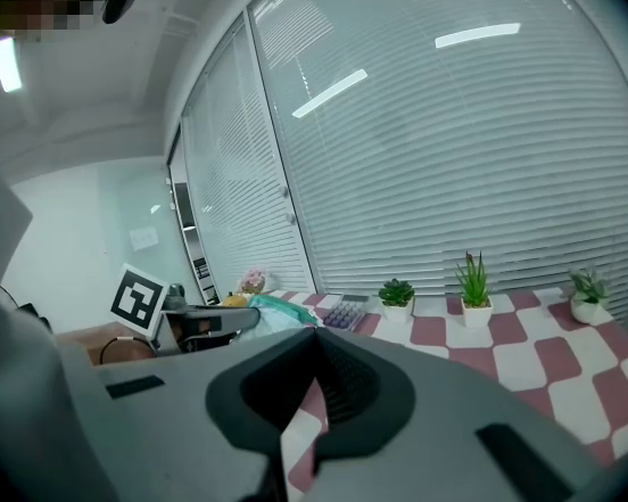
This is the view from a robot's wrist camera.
Q1. Estimate how far the spot at (436, 124) lies from the spot at (280, 304) in the physical scene. Spell it out.
A1. Forty-seven centimetres

Q2. From the viewpoint of this shot, is the spot at (436, 124) under 50 centimetres away?
A2. Yes

Q3. Roughly how far is the spot at (207, 279) from the spot at (327, 194) in the actual scene? Spell it out.
A3. Two hundred fifteen centimetres

Q4. What distance is the spot at (469, 188) from the camera at? Spell it out.
A4. Twenty-eight centimetres

